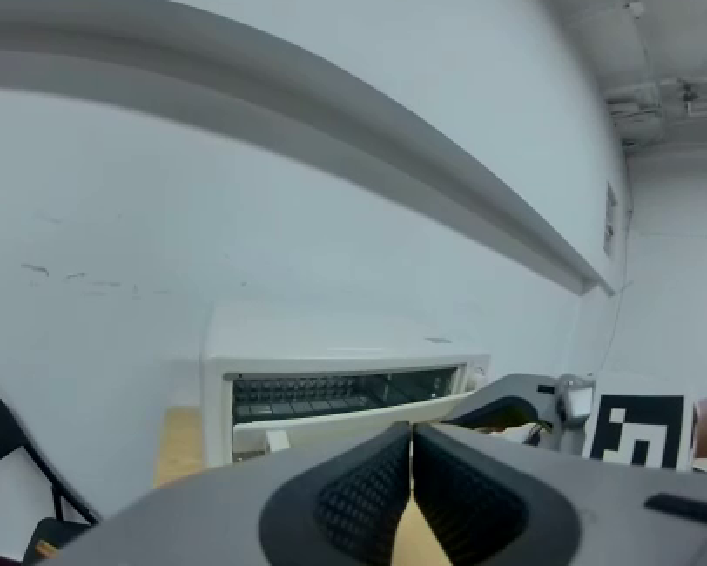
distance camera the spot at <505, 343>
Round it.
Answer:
About 110 centimetres
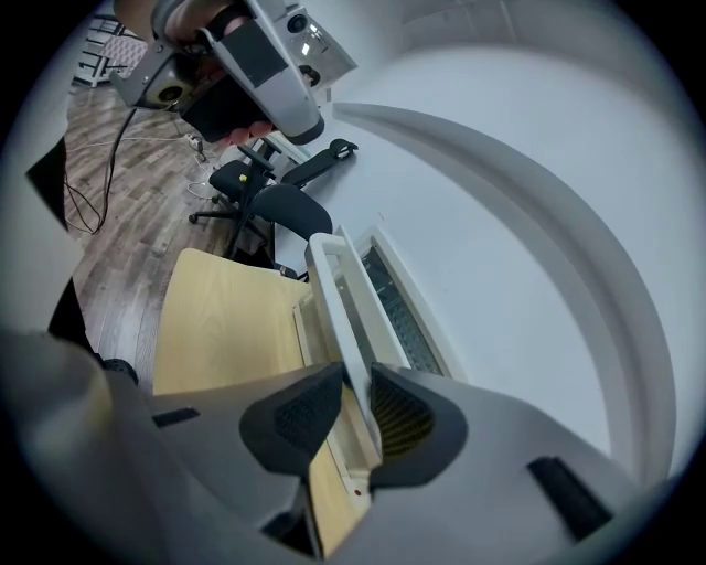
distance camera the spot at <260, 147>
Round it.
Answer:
About 108 centimetres
